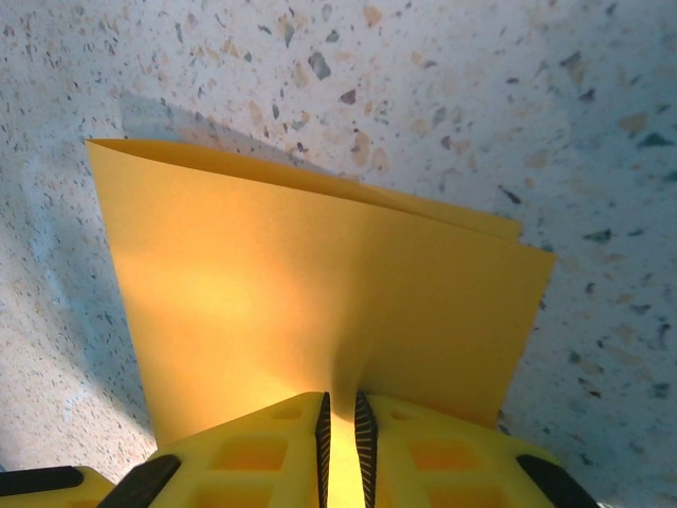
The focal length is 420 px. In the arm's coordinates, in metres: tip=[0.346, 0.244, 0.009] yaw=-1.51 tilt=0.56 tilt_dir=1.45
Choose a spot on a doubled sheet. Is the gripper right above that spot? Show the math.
Doubled sheet: at (317, 287)
Spot straight below the gripper: (346, 411)
Offset right in the picture ≈ -0.005 m
Offset up in the picture ≈ 0.030 m
Picture right, in the arm's axes = (cos(yaw), sin(yaw)) = (cos(-1.51), sin(-1.51)) = (0.061, -0.998)
Picture up, in the arm's axes = (-sin(yaw), cos(yaw)) = (0.998, 0.061)
Move = offset right · picture right + offset up · picture up = -0.005 · (0.061, -0.998) + 0.030 · (0.998, 0.061) = (0.030, 0.007) m
Goal = tip + move = (0.346, 0.244) + (0.030, 0.007) = (0.376, 0.251) m
Length of the move = √(0.030² + 0.007²) = 0.031 m
Lined up (within 0.02 m)? 0.031 ≥ 0.02, so no
